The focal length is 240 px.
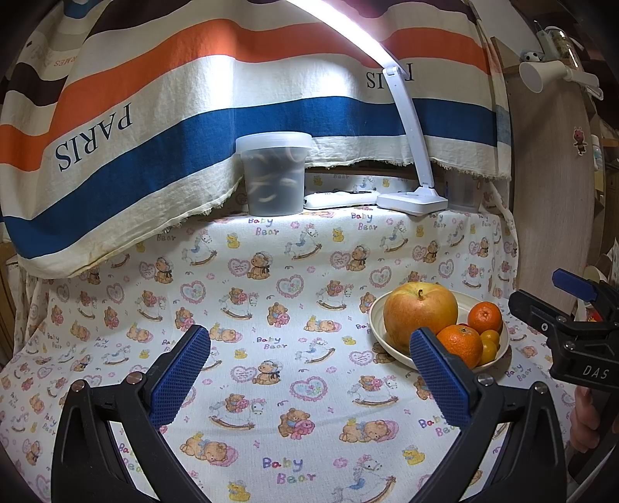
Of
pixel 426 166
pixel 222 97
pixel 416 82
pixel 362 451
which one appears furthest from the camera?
pixel 426 166

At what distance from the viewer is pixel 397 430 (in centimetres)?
15.0

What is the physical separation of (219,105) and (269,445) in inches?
13.63

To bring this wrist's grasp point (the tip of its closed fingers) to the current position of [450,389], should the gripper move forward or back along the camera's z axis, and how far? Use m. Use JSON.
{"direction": "back", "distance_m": 0.070}

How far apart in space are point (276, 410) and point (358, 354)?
11.6 centimetres

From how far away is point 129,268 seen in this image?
260mm

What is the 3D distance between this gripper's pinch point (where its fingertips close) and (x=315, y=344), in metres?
0.161

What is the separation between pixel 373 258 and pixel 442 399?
273 millimetres

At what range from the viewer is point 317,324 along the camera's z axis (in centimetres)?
31.5

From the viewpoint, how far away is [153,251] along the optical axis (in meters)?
0.262

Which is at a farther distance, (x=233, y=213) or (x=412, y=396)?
(x=233, y=213)

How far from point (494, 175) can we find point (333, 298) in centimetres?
33.8

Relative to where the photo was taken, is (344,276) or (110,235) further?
(344,276)

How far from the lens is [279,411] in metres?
0.180

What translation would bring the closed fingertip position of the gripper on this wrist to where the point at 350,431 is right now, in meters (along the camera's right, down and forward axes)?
(0.035, 0.108, 0.025)

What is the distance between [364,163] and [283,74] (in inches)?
8.81

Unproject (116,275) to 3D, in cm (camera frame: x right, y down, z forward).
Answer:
(-27.2, 2.4, 25.6)

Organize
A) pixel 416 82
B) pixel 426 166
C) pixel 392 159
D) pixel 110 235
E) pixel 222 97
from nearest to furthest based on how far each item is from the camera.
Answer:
pixel 110 235 < pixel 222 97 < pixel 416 82 < pixel 426 166 < pixel 392 159

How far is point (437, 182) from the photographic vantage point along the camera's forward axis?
388mm

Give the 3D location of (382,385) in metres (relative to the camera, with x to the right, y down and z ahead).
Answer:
(0.074, 0.126, 0.204)

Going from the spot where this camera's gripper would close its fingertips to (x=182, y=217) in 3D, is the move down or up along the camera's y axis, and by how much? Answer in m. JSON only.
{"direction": "up", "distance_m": 0.081}

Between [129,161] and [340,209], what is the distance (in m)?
0.280

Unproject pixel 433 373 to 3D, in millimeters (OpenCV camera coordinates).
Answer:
(48, 44, 74)

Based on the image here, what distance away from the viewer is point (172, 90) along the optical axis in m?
0.187

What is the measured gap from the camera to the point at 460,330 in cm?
17.3

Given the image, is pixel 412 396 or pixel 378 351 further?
pixel 378 351

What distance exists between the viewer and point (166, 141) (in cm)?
20.5
